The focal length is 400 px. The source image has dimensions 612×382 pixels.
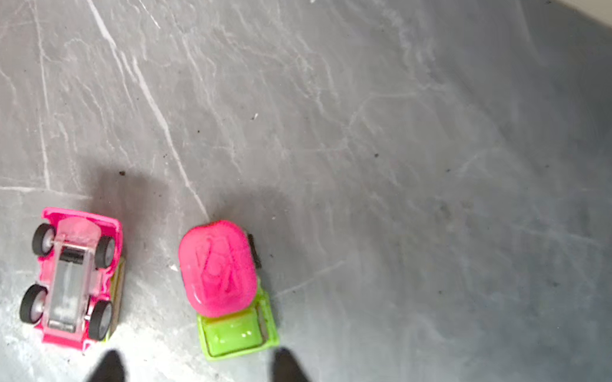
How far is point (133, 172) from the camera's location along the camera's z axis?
160 mm

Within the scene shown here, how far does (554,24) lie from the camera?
0.614 ft

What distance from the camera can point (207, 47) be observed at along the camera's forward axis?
16.4 centimetres

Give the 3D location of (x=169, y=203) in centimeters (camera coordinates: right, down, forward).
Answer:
(-5.9, 0.5, 16.4)

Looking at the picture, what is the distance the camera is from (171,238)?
0.165 metres

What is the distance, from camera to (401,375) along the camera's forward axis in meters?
0.182

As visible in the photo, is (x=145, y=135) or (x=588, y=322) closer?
(x=145, y=135)

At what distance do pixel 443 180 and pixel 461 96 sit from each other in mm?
33

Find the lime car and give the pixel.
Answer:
(222, 289)

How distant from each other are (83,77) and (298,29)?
97 mm

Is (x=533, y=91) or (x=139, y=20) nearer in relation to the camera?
(x=139, y=20)

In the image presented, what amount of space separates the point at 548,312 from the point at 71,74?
0.214 metres

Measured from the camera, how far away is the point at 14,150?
0.151 m

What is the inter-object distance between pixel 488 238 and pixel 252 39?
0.395 feet

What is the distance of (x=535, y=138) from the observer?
187 millimetres

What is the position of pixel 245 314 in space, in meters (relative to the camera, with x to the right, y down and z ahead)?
(-0.022, 0.040, 0.143)

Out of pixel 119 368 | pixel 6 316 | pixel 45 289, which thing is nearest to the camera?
pixel 119 368

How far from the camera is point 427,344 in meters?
0.183
